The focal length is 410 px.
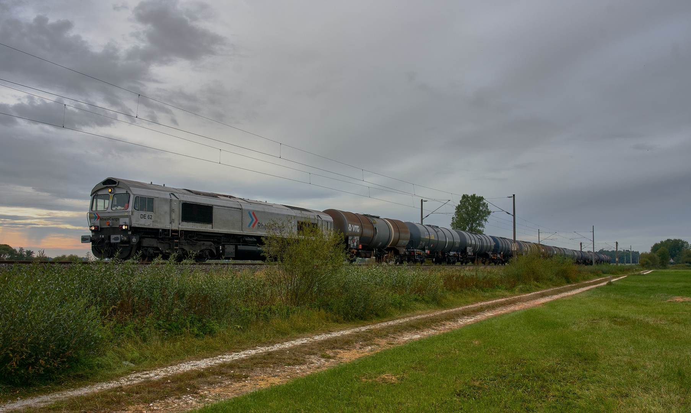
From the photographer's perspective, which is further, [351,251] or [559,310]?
[351,251]

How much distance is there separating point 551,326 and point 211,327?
887 cm

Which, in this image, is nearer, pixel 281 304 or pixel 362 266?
pixel 281 304

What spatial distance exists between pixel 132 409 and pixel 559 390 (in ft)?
18.9

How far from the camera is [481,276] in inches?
1021

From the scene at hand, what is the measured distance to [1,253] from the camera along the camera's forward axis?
17781 mm

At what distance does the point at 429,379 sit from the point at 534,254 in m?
29.4

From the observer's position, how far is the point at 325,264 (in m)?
12.9

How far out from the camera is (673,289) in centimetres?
2975

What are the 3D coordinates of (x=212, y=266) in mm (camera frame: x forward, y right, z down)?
(13695, -4469, 2016)

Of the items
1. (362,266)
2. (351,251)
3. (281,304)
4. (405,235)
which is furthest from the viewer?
(405,235)

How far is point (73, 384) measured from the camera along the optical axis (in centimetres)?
617

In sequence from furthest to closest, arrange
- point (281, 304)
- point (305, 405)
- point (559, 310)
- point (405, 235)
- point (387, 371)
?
1. point (405, 235)
2. point (559, 310)
3. point (281, 304)
4. point (387, 371)
5. point (305, 405)

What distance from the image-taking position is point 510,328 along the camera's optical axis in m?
10.7

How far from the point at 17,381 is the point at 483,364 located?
23.6 feet

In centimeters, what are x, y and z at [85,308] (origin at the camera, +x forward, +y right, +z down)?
(825, -527, 208)

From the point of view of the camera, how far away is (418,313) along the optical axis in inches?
584

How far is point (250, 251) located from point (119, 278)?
16.2m

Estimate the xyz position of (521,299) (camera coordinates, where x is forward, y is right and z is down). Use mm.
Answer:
(21172, 9139, 4848)

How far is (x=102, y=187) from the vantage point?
66.7 feet

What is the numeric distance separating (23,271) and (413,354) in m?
7.63

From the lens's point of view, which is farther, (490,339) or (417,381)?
(490,339)

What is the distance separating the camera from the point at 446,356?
770cm
